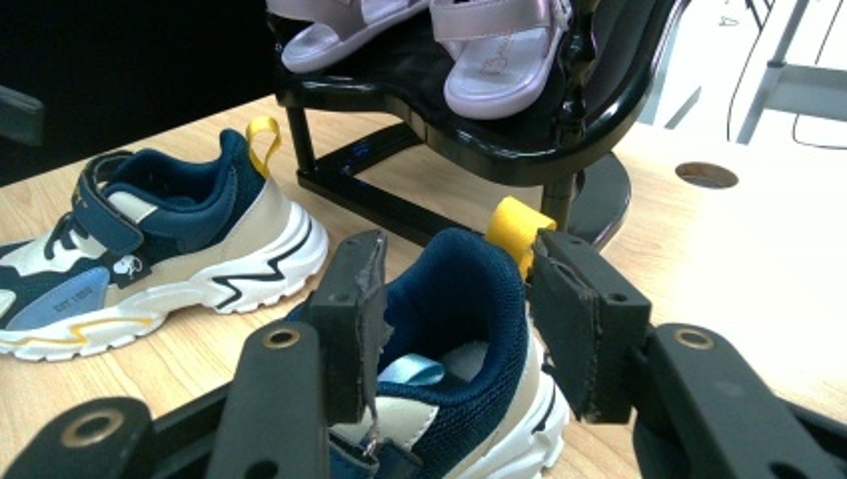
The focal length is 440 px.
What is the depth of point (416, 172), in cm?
41.9
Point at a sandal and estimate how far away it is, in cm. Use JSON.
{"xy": [518, 54], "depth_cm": 22.9}
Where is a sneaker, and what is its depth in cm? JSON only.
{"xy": [180, 234], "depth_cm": 24.3}
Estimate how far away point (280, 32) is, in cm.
33.5
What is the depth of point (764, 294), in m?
0.270
